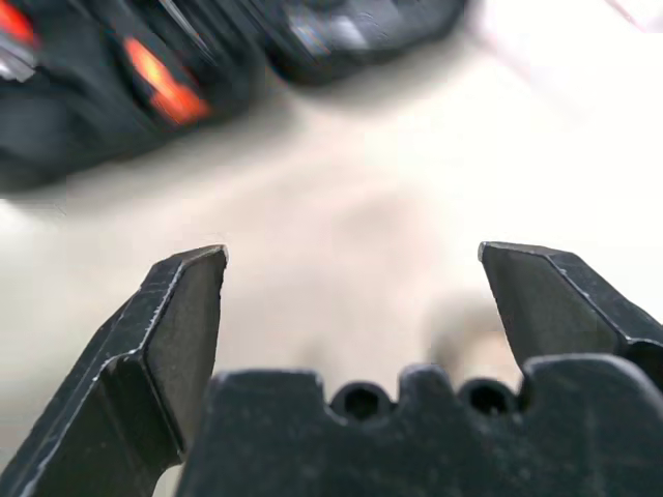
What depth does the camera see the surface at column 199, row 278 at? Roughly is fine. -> 3 inches
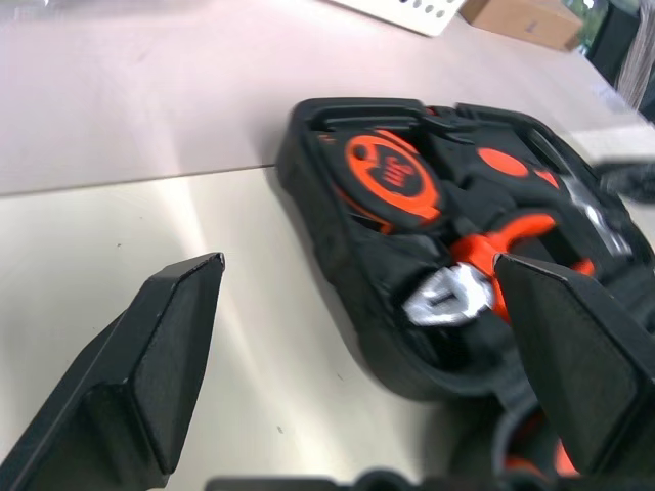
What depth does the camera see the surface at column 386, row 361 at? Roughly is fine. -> 5 inches
